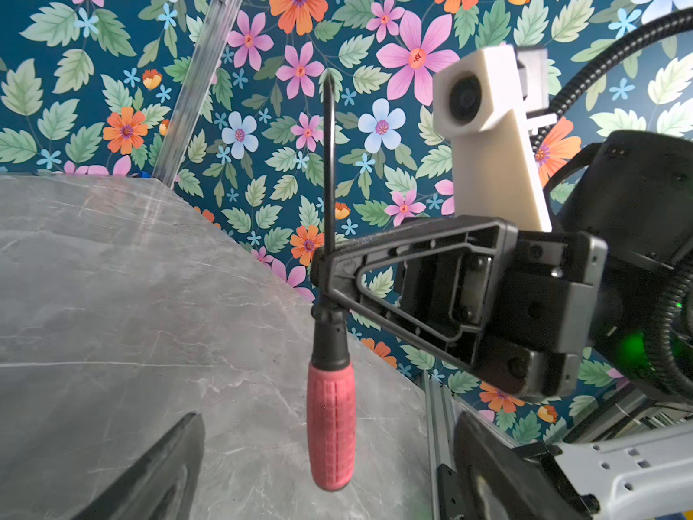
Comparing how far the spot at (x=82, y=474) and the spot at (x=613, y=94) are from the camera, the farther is the spot at (x=613, y=94).
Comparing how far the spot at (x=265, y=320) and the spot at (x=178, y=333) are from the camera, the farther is the spot at (x=265, y=320).
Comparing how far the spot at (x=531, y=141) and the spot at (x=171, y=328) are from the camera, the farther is the spot at (x=171, y=328).
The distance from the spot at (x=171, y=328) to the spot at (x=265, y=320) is 14.3cm.
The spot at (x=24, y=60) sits 36.2cm from the camera.
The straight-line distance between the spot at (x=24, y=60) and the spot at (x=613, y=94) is 83.2cm.
